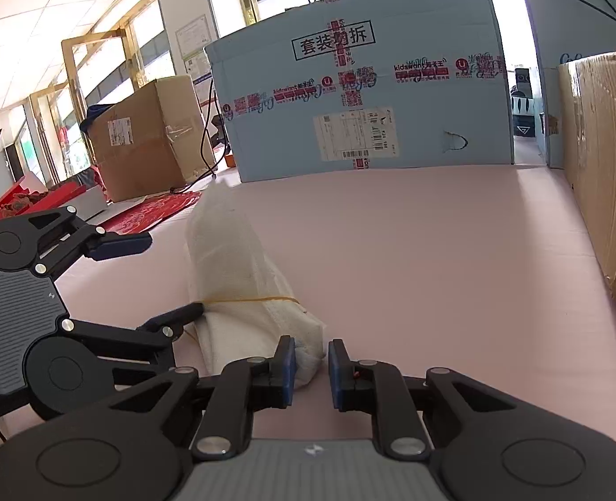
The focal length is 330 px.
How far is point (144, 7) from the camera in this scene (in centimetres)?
227.5

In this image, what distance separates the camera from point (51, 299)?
137 mm

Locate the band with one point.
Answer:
(249,300)

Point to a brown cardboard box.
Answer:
(613, 167)

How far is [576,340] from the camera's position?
0.421ft

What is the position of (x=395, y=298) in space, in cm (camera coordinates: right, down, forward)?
(5.5, 3.0, 20.4)

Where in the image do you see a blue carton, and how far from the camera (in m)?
(364, 101), 0.448 m

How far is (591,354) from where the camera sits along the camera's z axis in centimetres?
11.7

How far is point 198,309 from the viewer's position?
0.194 metres

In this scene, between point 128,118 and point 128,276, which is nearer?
point 128,276

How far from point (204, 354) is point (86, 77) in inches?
186.18

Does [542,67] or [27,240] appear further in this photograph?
[542,67]

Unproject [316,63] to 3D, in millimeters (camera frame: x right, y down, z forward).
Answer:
(12, -284, 450)

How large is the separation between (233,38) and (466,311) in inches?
21.60

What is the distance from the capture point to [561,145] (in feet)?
1.095

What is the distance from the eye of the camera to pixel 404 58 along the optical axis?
1.282 ft

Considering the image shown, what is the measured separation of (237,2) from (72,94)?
212.5 cm

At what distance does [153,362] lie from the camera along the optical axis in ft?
0.540

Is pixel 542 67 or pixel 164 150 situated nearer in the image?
pixel 542 67

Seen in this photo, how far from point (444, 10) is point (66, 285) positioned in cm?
63.5
